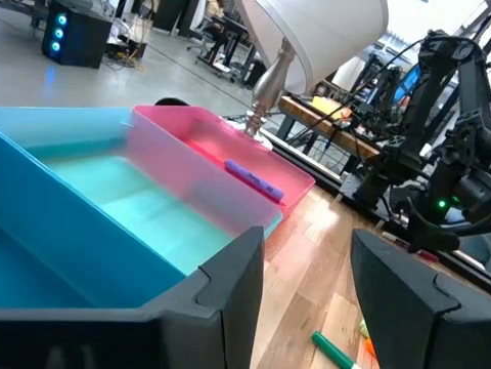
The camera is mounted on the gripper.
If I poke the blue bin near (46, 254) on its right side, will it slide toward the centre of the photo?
No.
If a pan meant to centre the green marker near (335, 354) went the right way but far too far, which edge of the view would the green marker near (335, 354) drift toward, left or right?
Left.
